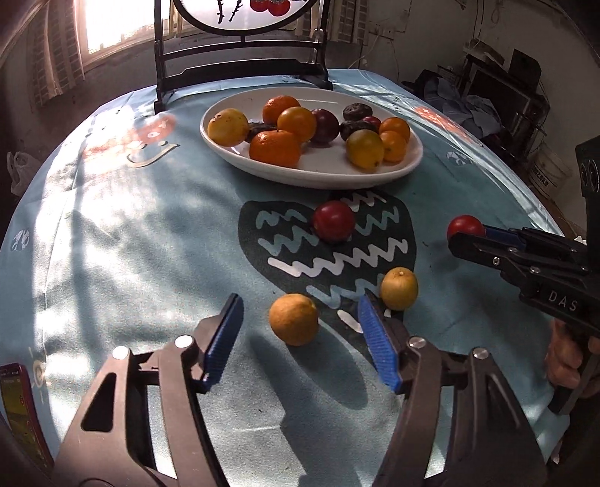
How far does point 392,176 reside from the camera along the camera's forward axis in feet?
0.568

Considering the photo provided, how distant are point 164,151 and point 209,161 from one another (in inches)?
2.87

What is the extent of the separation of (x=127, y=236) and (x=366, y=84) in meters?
0.611

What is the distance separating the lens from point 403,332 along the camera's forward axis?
78 mm

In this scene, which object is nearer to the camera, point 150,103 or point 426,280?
point 426,280

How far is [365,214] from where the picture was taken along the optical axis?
0.623 ft

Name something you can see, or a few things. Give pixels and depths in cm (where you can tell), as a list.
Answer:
- yellowish fruit (399, 288): 12.8 cm
- small orange citrus (294, 318): 11.1 cm
- phone (19, 412)

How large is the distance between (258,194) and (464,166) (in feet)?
0.919

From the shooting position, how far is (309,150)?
235 millimetres

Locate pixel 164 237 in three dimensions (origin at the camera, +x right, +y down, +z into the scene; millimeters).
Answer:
(-105, 0, 156)

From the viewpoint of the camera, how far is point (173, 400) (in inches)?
1.74

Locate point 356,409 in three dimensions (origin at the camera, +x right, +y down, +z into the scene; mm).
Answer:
(31, 94, 98)

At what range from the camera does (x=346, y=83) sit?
0.486 meters

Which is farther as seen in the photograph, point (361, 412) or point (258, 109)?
point (258, 109)

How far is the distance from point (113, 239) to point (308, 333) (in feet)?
0.561

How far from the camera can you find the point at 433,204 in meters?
0.209

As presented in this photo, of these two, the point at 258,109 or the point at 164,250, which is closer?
the point at 164,250

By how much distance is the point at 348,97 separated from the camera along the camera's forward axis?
313mm
